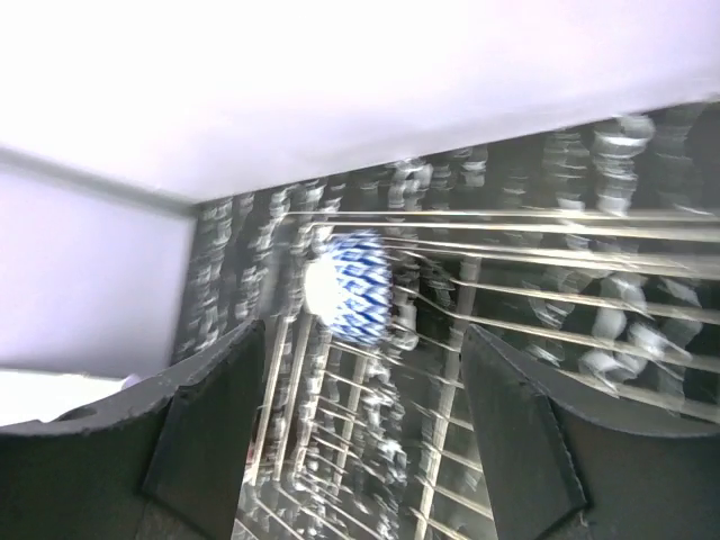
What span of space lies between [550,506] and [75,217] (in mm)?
817

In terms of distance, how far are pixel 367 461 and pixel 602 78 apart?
0.411 meters

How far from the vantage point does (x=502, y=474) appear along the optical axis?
102 millimetres

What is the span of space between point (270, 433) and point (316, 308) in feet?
0.840

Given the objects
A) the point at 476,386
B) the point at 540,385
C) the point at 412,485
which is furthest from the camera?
the point at 412,485

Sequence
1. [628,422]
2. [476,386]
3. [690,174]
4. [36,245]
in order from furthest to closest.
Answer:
1. [36,245]
2. [690,174]
3. [476,386]
4. [628,422]

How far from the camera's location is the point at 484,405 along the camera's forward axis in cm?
11.7

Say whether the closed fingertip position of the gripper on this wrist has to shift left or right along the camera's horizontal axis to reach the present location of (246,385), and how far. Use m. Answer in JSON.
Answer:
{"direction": "left", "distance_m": 0.032}

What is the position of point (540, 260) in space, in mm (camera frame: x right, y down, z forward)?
(153, -12, 381)

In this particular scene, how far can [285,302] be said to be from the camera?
1.998ft

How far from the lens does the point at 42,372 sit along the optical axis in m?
0.645

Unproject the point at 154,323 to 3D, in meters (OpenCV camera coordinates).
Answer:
(-0.382, 0.089, 0.799)

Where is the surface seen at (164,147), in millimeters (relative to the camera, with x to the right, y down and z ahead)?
(-260, -166, 571)

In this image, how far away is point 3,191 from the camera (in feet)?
2.099

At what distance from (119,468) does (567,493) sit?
0.067 metres

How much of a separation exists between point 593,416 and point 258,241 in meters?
0.645

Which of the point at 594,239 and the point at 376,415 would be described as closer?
the point at 594,239

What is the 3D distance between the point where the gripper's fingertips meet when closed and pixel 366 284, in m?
0.225

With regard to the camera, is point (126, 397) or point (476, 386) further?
point (476, 386)

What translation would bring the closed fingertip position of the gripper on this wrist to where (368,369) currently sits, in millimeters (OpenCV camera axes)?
(6, 85, 339)

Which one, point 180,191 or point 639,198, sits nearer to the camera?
point 639,198

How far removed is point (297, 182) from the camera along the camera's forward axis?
2.094 ft

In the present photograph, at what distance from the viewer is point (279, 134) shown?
489 mm

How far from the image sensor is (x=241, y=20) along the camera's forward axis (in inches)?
11.93

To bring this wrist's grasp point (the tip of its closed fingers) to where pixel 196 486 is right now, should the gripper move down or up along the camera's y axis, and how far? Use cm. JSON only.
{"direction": "down", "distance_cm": 2.4}

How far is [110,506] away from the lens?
2.42 inches

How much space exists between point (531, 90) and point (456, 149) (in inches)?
4.83
